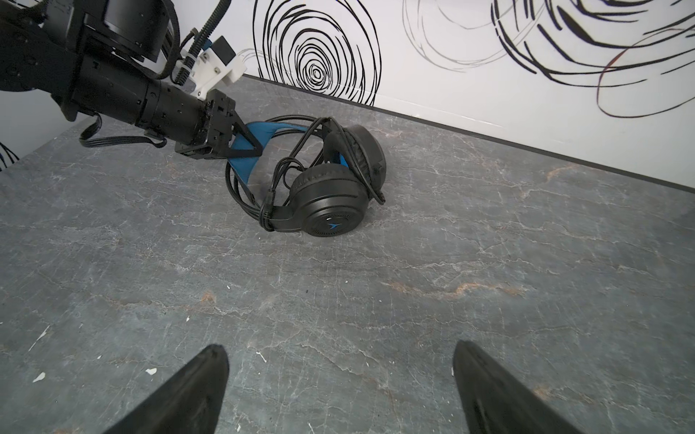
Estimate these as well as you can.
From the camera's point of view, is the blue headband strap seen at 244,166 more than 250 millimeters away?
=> Yes.
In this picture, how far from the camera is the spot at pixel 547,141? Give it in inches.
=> Roughly 17.7 inches.
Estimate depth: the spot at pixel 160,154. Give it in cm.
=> Roughly 44.2 centimeters.
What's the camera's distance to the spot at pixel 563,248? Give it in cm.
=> Roughly 33.2 centimeters.
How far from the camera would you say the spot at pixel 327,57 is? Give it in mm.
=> Roughly 525 millimeters.
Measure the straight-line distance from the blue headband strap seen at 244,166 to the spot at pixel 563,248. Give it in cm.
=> Roughly 46.2 centimeters.
